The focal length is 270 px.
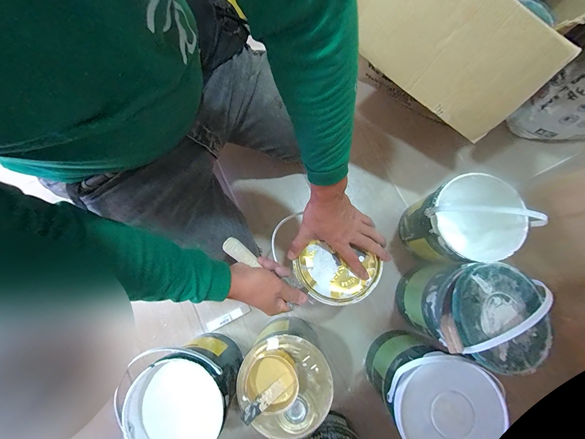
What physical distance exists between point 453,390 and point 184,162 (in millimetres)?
585

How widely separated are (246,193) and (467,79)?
529 mm

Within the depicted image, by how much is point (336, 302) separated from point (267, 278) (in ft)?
0.442

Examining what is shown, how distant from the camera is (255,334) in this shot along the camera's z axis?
65.8 cm

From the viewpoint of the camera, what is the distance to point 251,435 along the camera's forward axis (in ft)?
2.012

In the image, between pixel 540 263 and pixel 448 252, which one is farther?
pixel 540 263

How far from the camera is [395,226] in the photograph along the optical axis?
2.344ft

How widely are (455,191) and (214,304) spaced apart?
2.044ft

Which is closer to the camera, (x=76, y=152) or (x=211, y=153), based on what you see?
(x=76, y=152)

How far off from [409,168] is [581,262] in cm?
38.9

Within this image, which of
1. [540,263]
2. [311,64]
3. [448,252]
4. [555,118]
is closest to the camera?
[311,64]

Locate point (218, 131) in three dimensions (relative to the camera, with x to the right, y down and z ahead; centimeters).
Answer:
(-13.0, -15.4, 47.1)

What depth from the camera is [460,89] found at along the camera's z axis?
47.1 centimetres

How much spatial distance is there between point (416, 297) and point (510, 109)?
38.4 centimetres

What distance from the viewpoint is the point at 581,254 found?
51.9cm

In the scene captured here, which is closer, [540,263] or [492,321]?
[492,321]

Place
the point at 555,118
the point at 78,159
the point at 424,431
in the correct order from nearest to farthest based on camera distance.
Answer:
the point at 78,159
the point at 424,431
the point at 555,118

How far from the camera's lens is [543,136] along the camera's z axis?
2.325ft

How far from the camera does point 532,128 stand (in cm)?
70.7

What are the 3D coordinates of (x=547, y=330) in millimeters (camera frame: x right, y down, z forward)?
(423, 183, 444)

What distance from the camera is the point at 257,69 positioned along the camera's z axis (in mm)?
496

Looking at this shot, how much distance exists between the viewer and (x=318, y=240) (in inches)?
19.64

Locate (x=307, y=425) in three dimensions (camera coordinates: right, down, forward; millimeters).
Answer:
(24, 337, 440)
